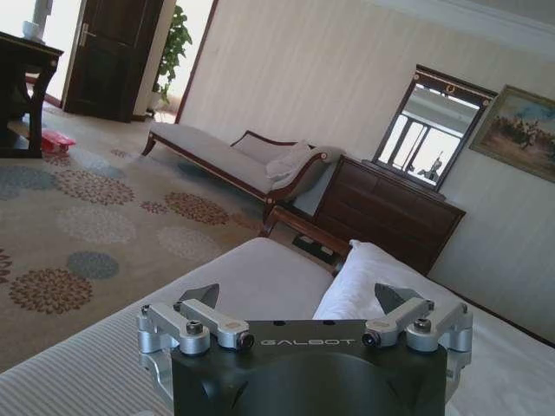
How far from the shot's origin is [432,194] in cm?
299.7

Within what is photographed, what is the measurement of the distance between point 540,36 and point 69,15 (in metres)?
4.513

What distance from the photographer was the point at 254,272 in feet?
4.516

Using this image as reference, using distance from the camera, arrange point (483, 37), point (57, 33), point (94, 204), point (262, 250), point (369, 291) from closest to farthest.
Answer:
point (369, 291), point (262, 250), point (94, 204), point (483, 37), point (57, 33)

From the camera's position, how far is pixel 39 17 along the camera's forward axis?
3.811m

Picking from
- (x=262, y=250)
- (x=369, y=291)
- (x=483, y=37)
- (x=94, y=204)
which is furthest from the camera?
(x=483, y=37)

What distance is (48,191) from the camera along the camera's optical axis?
2167mm

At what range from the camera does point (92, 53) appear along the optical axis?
3764 millimetres

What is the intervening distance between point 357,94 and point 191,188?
189.6 cm

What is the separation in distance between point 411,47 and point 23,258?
3.417m

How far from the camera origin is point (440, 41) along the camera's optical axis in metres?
3.103

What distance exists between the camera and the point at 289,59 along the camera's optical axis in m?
3.623

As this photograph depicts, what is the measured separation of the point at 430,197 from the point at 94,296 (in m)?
2.575

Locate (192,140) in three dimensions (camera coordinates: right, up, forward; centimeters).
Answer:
(-85.9, 72.0, 342.1)

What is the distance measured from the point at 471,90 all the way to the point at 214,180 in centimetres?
261.2

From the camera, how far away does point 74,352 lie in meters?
0.738

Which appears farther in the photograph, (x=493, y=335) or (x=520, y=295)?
(x=520, y=295)

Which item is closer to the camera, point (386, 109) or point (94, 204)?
point (94, 204)

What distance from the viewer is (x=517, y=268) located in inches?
123.42

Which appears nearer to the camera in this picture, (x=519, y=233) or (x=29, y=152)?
(x=29, y=152)

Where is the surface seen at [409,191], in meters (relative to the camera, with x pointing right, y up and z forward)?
(1.132, 0.179, 2.946)

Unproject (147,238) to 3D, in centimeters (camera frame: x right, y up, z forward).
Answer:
(-82.0, -16.4, 213.9)

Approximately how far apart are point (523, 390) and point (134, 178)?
9.363ft
